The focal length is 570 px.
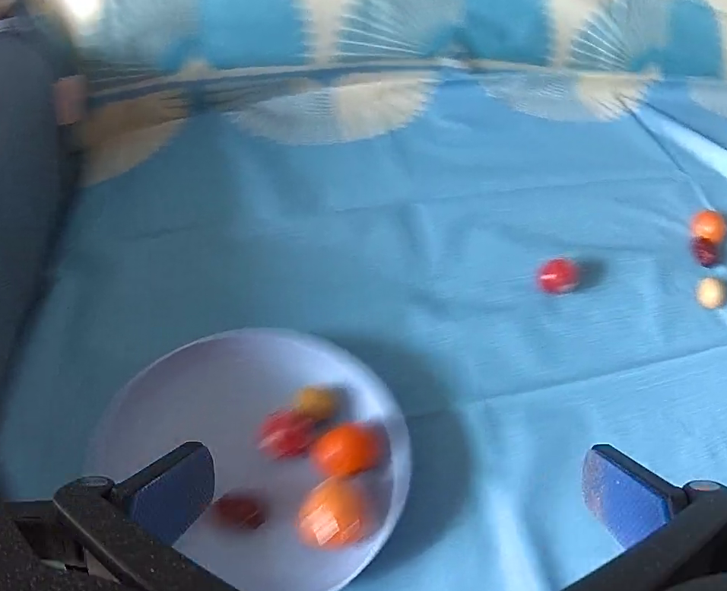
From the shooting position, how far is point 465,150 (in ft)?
1.857

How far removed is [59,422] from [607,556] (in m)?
0.381

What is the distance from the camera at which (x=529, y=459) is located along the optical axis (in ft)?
1.133

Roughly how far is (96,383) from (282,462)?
0.161 m

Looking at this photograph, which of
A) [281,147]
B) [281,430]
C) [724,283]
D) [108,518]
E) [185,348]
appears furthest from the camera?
[281,147]

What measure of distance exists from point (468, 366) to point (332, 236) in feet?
0.557

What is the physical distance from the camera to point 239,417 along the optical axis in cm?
36.3

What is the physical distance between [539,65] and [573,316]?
0.387 metres

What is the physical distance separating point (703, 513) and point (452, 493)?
0.269 meters

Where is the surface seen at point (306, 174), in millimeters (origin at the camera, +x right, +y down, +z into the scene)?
(-57, -118, 545)

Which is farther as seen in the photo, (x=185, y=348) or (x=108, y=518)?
(x=185, y=348)

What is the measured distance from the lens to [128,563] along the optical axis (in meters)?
0.070

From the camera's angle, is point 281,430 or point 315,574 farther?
point 281,430

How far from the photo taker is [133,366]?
40.0 cm

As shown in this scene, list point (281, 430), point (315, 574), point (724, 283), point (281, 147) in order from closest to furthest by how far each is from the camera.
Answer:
1. point (315, 574)
2. point (281, 430)
3. point (724, 283)
4. point (281, 147)

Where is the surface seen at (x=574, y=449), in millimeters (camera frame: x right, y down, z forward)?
(139, 102, 349)

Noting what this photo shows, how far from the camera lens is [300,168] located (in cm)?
55.2

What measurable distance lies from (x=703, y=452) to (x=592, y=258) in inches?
7.77

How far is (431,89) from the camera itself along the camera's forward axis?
2.070 feet

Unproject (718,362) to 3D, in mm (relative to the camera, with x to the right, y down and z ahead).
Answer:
(281, 52, 386)

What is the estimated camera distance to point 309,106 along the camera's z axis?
61.9 centimetres

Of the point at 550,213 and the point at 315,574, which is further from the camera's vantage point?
the point at 550,213

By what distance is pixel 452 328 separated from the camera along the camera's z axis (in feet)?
1.384
